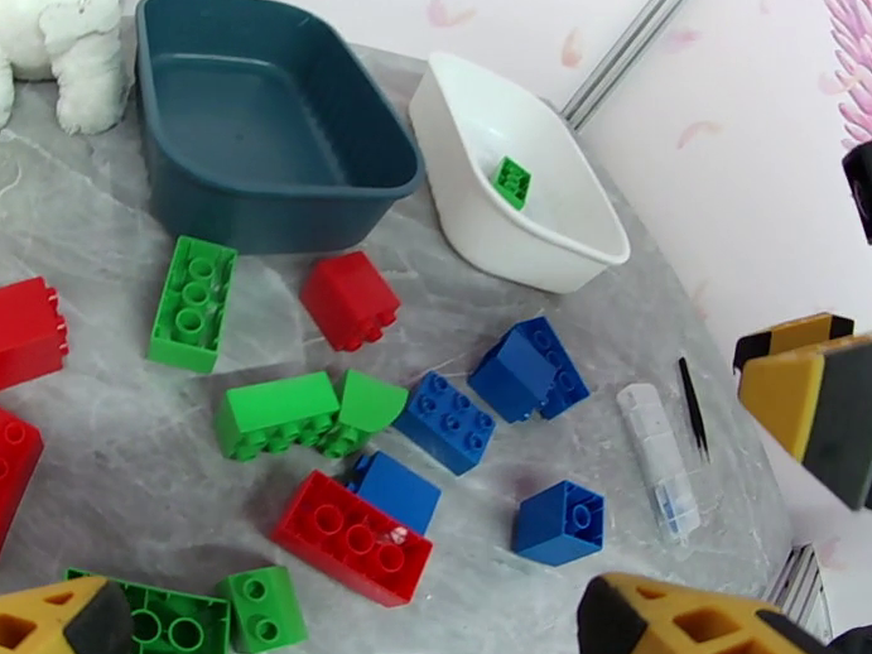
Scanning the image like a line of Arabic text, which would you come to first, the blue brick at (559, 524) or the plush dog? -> The blue brick.
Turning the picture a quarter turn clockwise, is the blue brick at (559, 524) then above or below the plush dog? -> Below.
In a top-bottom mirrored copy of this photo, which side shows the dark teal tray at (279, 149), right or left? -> Left.
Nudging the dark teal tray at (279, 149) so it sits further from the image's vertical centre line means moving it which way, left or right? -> Left.
